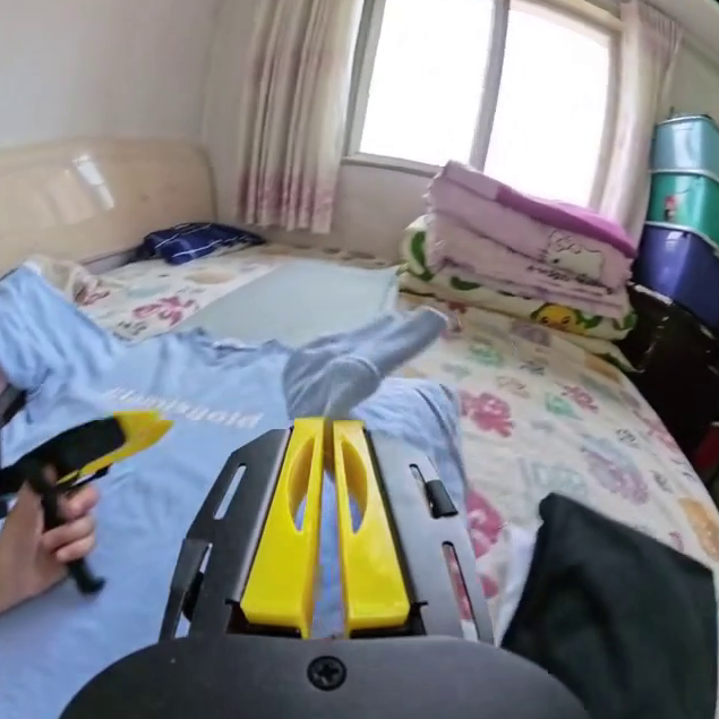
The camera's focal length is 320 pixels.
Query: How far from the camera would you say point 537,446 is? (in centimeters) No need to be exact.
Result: 56 centimeters.
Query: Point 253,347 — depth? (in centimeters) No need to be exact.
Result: 66 centimeters.
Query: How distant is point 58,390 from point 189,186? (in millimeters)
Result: 1899 millimeters.
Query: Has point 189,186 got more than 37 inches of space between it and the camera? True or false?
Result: True.
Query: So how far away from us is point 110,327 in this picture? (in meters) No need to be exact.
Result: 0.72 meters.
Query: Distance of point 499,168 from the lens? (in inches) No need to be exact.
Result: 72 inches.
